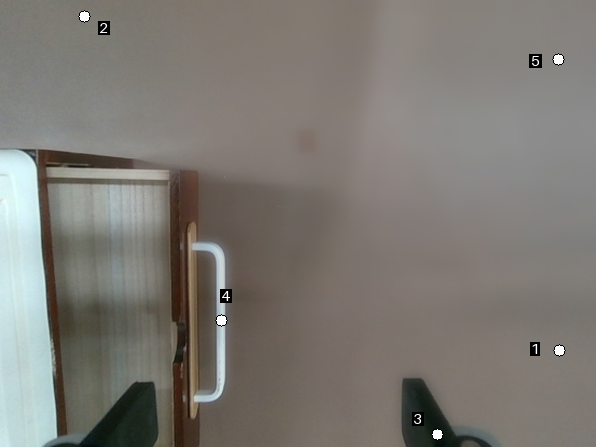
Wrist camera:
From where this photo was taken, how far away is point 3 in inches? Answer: 4
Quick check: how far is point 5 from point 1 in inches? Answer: 16
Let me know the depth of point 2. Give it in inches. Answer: 21
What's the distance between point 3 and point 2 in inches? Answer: 24
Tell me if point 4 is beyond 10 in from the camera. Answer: Yes.
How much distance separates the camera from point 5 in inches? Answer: 21
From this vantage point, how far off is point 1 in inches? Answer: 24
